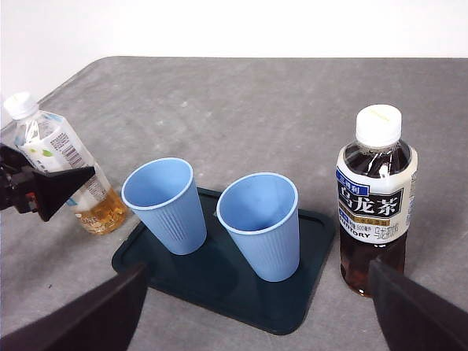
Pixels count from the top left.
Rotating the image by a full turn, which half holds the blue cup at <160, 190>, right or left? left
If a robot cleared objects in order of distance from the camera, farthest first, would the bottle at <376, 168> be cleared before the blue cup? no
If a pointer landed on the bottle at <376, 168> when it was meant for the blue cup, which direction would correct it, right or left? left
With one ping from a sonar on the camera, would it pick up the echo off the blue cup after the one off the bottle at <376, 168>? yes
